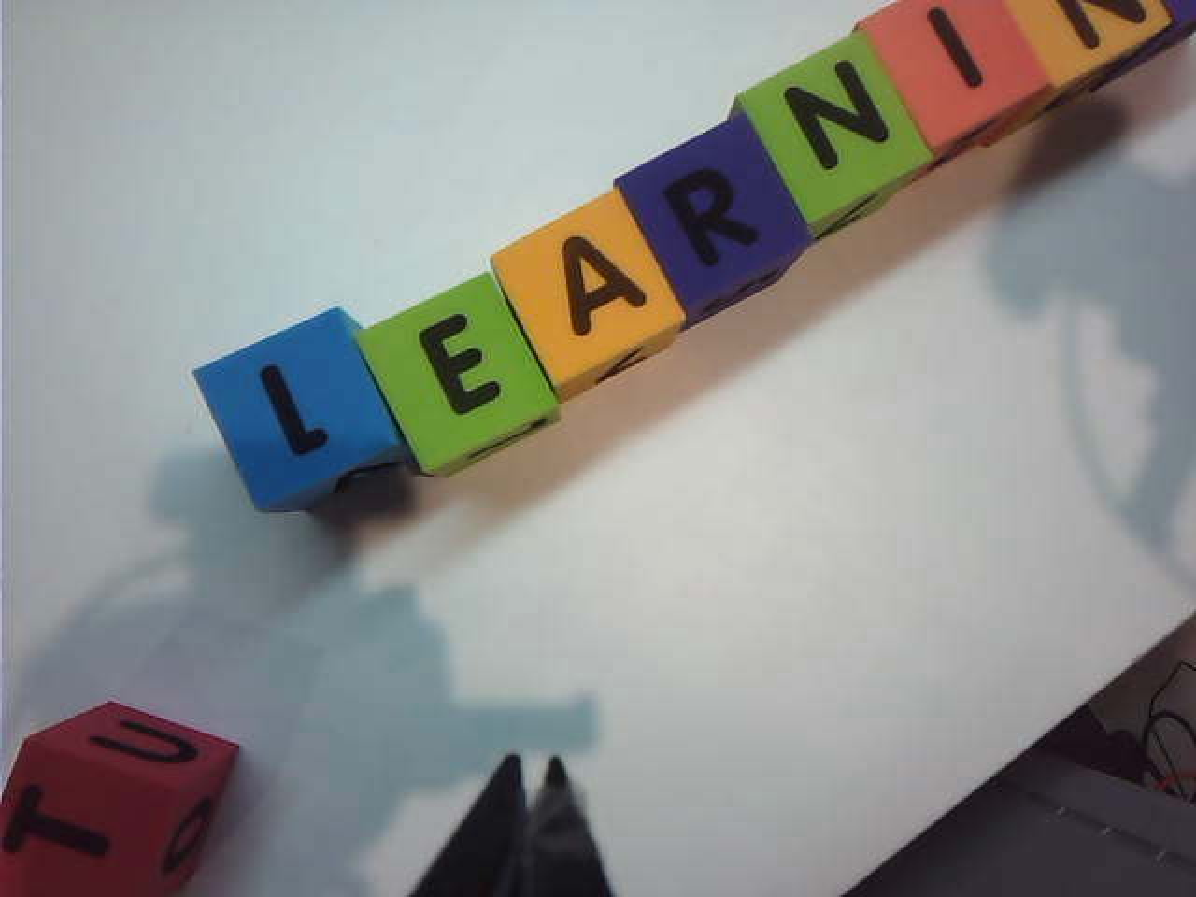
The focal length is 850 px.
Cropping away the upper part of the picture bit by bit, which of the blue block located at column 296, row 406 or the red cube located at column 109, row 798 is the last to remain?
the red cube
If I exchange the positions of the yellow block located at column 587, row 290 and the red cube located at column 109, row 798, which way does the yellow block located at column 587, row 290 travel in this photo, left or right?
left
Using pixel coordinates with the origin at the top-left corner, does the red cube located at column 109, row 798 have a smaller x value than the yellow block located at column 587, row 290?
yes
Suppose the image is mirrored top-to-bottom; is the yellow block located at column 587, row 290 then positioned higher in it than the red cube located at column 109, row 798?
no
